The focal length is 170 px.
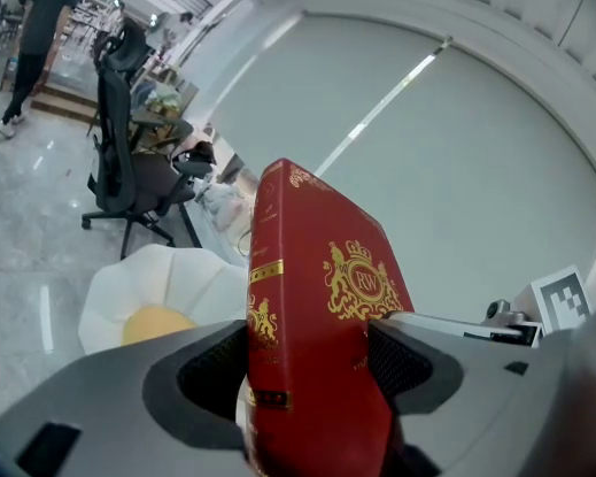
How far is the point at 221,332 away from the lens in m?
0.083

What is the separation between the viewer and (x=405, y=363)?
65mm

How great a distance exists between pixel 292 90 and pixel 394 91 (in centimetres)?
78.6

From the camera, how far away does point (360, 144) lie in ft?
2.987

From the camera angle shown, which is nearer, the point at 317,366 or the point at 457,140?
the point at 317,366

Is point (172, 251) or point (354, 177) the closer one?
point (172, 251)

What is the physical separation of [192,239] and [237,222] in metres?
0.571

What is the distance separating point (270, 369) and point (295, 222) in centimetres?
9.0

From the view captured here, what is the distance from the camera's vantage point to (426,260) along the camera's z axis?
2.423 ft

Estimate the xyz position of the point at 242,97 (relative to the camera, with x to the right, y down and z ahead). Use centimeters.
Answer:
(-56.4, -140.7, 141.2)

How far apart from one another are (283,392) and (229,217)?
3.559ft

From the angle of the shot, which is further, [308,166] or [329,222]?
[308,166]

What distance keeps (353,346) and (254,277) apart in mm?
80

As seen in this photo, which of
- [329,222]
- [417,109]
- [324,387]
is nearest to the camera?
[324,387]

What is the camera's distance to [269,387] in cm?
7.5

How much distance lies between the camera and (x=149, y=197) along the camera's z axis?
741 mm

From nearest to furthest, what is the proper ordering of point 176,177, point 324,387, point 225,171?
point 324,387 → point 176,177 → point 225,171

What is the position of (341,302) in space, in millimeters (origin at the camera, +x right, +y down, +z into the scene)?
(29, 43, 110)

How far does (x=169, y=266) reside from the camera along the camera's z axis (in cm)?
70.5

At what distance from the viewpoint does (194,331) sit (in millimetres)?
79

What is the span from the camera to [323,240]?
0.123 metres

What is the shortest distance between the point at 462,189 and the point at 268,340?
3.466 ft

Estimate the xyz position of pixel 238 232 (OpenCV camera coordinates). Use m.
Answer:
(-0.376, -0.036, 1.064)
